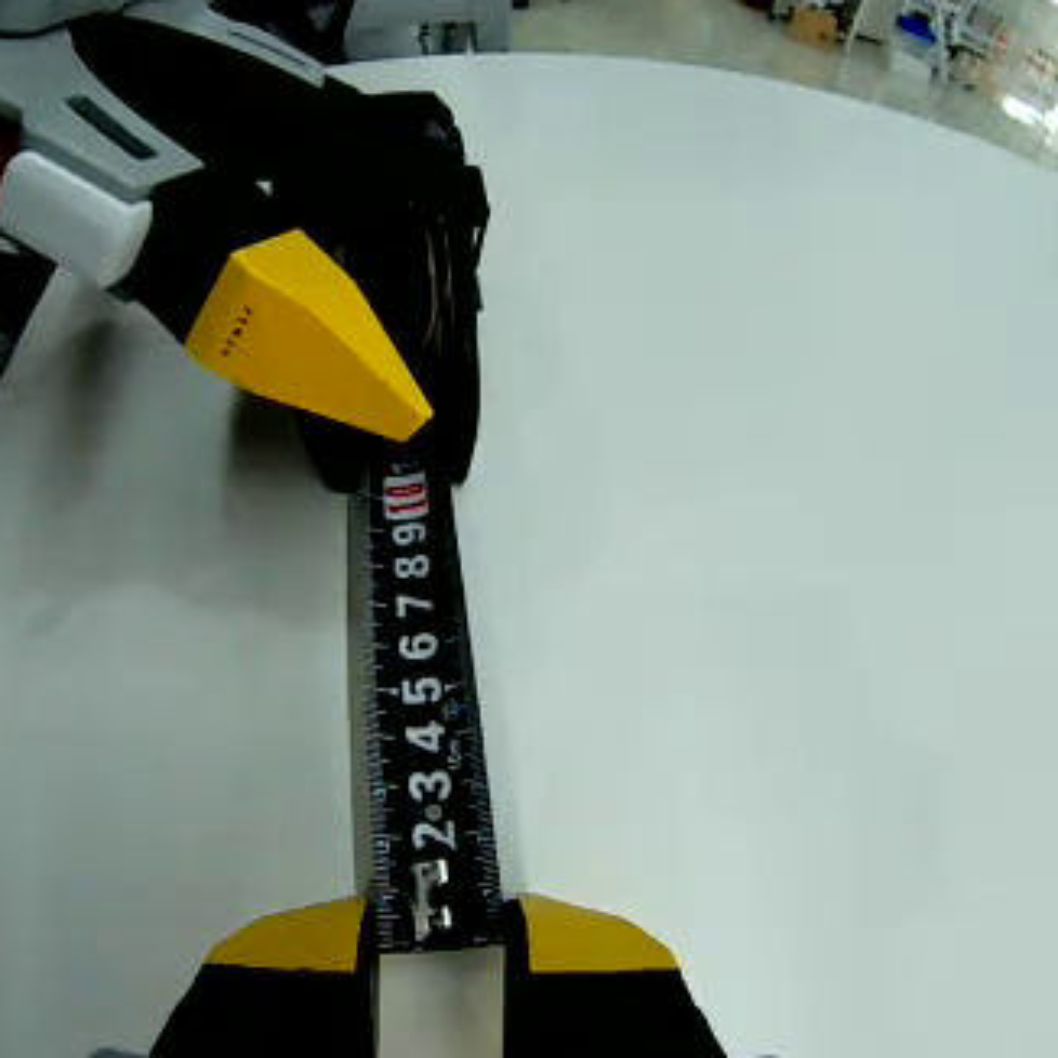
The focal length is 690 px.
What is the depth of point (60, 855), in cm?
13.1
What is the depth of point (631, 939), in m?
0.086
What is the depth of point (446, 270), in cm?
14.8
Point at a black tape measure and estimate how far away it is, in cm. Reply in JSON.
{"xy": [430, 884], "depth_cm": 10.8}
